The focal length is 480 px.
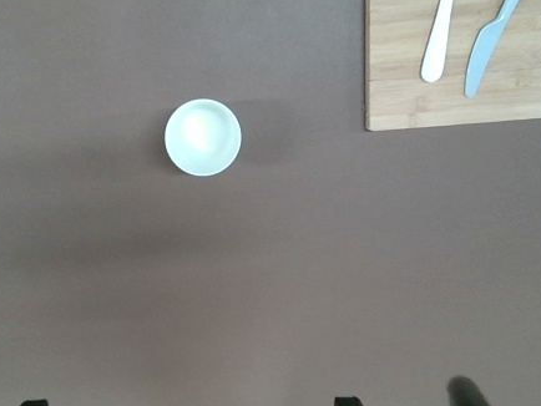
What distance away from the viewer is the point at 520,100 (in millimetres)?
568

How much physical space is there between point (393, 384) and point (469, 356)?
0.107m

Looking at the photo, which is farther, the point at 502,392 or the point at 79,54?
the point at 502,392

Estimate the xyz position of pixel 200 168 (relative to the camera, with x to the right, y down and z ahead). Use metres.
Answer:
(-0.073, -0.035, 0.496)

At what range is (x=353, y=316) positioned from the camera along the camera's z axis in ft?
2.087

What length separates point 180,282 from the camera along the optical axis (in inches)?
23.78

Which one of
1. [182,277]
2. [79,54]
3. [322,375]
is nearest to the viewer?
[79,54]

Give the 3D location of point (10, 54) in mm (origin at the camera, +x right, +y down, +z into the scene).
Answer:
(-290, -167, 519)

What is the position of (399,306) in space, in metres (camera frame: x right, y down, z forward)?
(0.166, 0.136, 0.637)

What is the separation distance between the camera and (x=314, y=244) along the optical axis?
0.606 m

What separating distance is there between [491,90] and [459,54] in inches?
2.20

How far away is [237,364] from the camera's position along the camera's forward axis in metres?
0.641

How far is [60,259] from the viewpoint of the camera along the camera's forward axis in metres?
0.583

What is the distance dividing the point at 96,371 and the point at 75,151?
302mm

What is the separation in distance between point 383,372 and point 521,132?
349mm

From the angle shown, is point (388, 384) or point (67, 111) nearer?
point (67, 111)

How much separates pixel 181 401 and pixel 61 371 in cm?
17.0

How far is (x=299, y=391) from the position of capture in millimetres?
660

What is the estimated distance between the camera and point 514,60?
555 millimetres

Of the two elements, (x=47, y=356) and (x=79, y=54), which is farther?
(x=47, y=356)

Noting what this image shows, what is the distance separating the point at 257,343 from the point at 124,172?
0.282m

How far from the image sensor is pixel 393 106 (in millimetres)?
557

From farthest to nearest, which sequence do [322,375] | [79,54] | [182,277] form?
[322,375], [182,277], [79,54]
